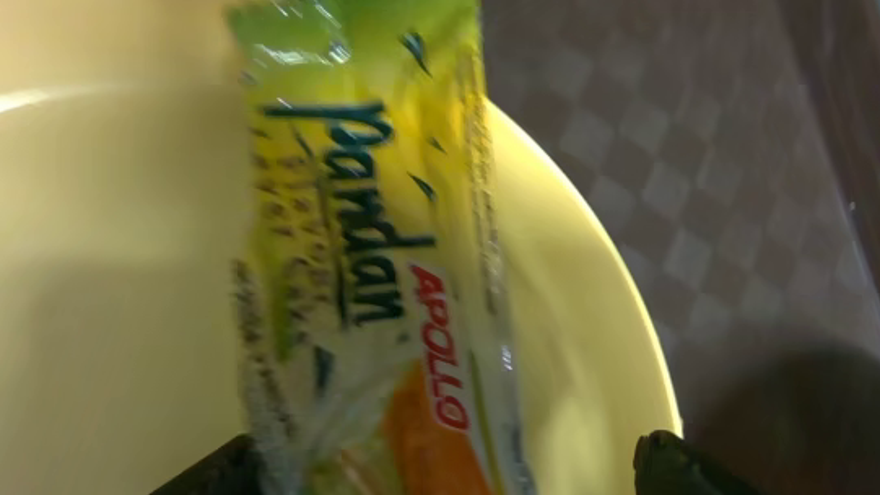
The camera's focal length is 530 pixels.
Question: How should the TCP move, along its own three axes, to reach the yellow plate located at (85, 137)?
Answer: left: 2.6 inches, then up: 2.1 inches, then forward: 1.0 inches

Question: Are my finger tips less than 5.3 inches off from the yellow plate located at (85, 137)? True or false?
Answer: true

